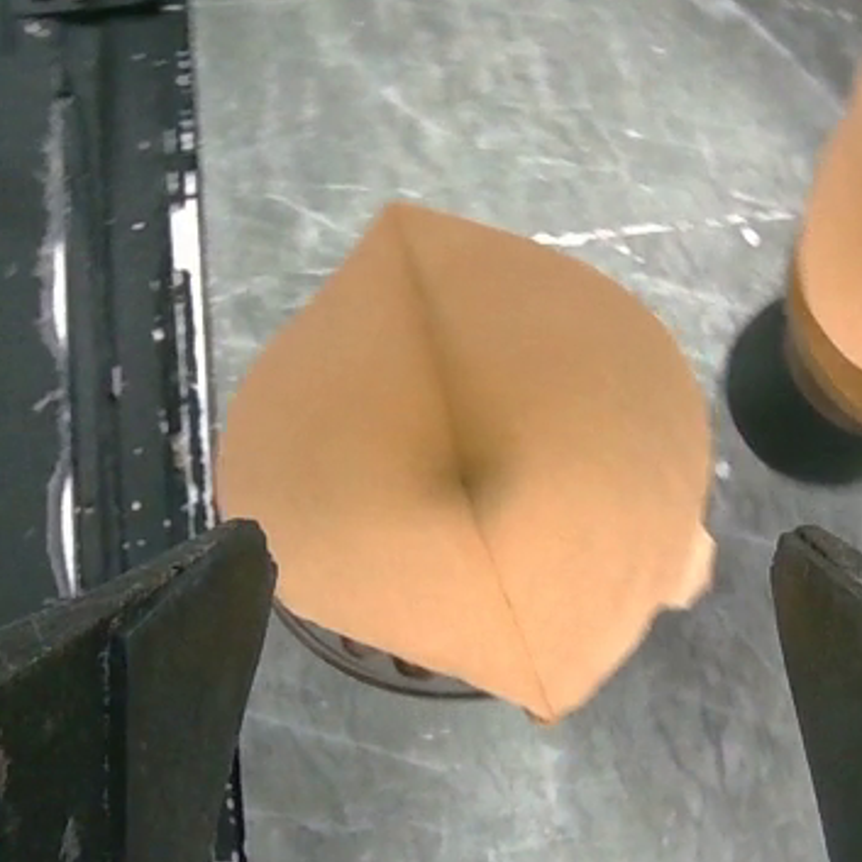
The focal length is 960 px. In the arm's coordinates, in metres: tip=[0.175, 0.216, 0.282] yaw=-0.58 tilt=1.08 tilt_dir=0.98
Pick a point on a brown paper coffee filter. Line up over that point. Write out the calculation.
Brown paper coffee filter: pixel (467, 450)
Where the gripper would land: (540, 564)
Gap right in the picture ≈ -0.022 m
Gap up in the picture ≈ 0.036 m
Picture right, in the arm's axes = (cos(yaw), sin(yaw)) = (cos(-0.58), sin(-0.58)) = (0.836, -0.548)
Picture up, in the arm's axes = (-sin(yaw), cos(yaw)) = (0.548, 0.836)
Move = gap right × picture right + gap up × picture up = -0.022 × (0.836, -0.548) + 0.036 × (0.548, 0.836) = (0.001, 0.042) m
New position = tip + move = (0.175, 0.216) + (0.001, 0.042) = (0.176, 0.258) m
Distance to move = √(0.001² + 0.042²) = 0.042 m
Lined up already (within 0.02 m)? 0.042 ≥ 0.02, so no
